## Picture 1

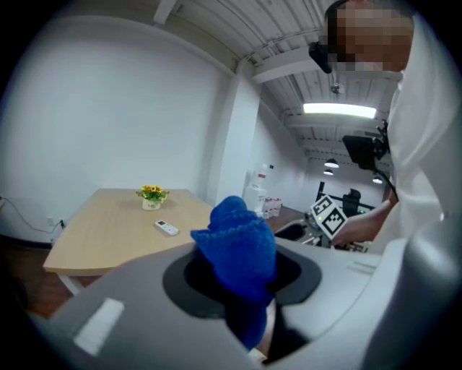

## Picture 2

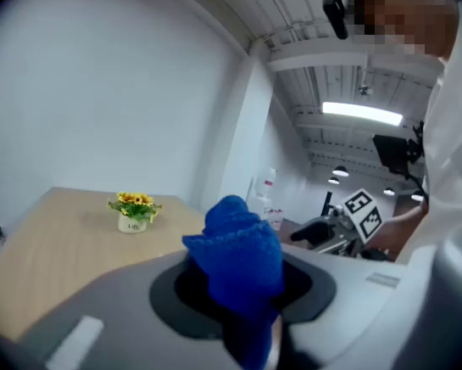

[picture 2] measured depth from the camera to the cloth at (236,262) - 0.067 m
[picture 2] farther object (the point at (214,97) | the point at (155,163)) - the point at (214,97)
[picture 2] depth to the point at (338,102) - 1.643 m
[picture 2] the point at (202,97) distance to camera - 1.073 m
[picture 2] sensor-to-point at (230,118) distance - 1.212 m
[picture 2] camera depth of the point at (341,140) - 2.679 m
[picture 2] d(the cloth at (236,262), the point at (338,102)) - 2.942 m
